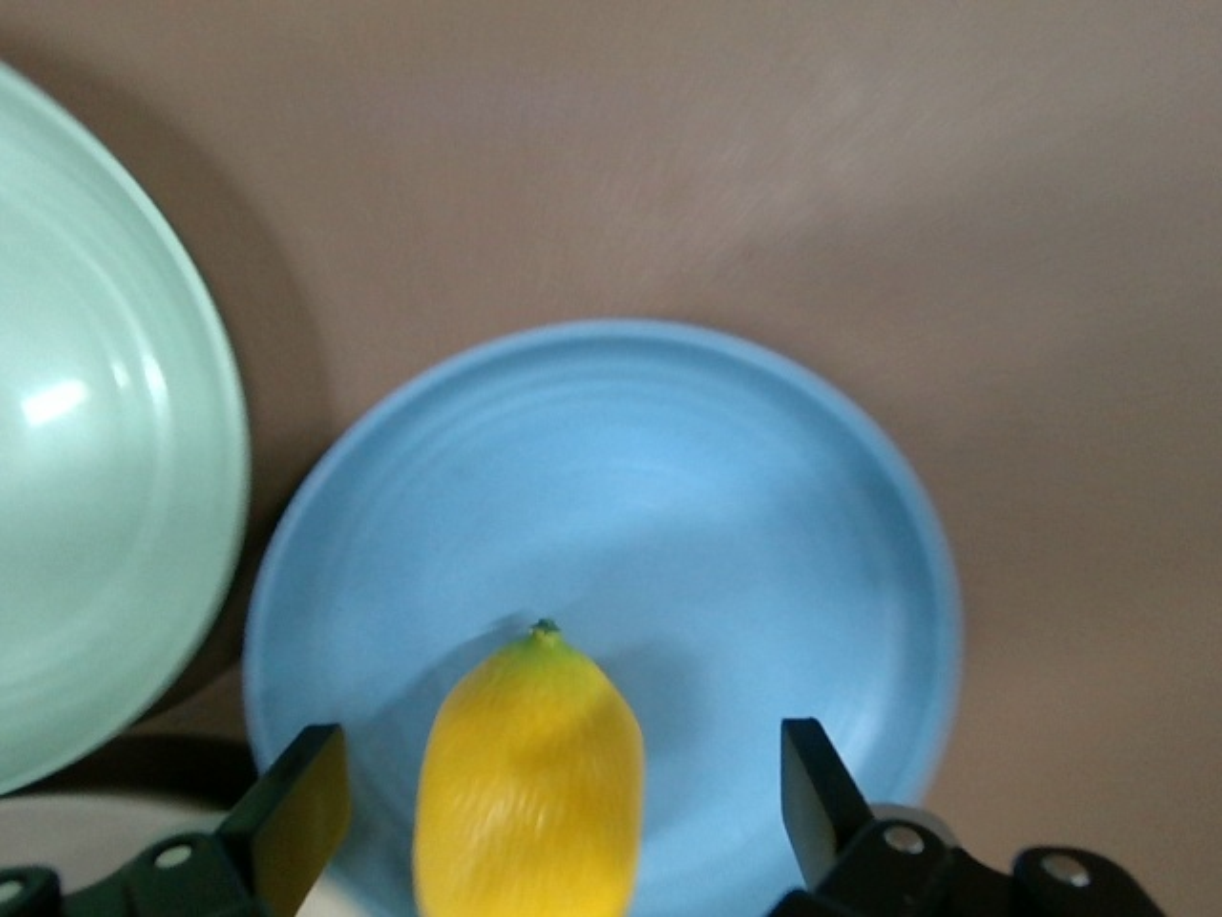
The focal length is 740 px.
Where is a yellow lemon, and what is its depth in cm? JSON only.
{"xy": [529, 784], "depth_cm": 17.7}
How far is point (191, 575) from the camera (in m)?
0.196
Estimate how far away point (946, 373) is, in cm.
22.4
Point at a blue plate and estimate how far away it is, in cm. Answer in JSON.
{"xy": [631, 480], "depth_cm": 21.2}
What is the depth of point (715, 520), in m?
0.216
